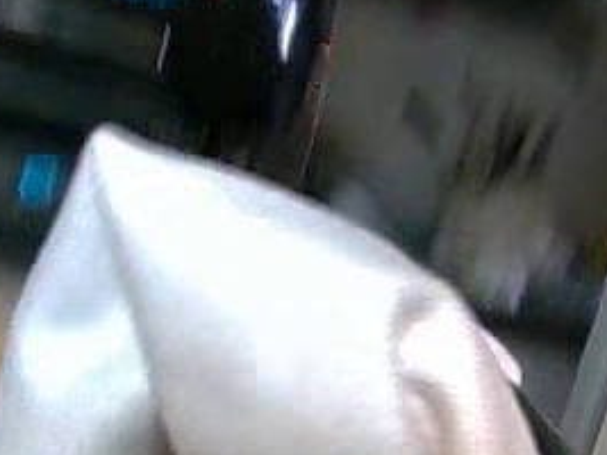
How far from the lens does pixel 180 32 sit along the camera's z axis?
851 millimetres

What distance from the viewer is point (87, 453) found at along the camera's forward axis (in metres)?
0.07

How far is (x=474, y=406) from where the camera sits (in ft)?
0.20

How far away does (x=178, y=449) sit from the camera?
0.06 meters

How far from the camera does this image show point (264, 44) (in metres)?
0.85

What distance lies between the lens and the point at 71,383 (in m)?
0.08

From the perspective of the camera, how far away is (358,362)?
0.06 metres

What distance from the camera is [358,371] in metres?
0.06
